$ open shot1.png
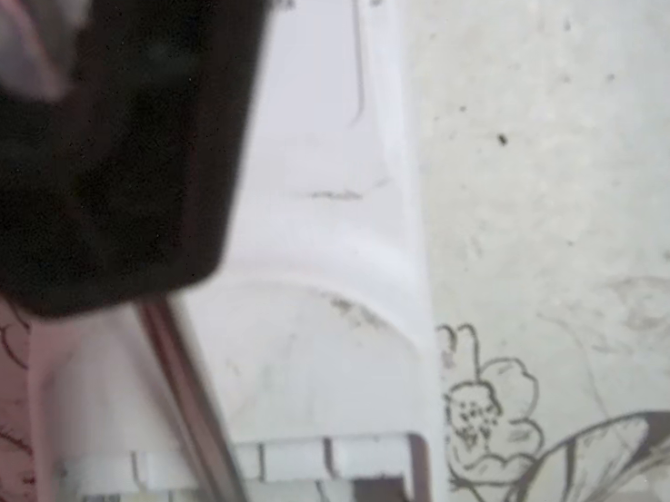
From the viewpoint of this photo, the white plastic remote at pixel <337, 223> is 81 mm away.
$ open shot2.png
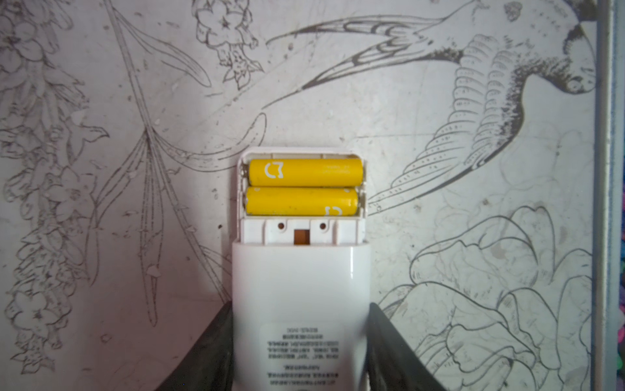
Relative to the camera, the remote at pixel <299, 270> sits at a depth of 79 mm.
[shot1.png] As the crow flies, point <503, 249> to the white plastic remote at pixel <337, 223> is 33 mm.
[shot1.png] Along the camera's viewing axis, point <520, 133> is 100 mm out.
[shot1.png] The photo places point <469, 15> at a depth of 99 mm.
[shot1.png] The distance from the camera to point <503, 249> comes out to 101 mm.
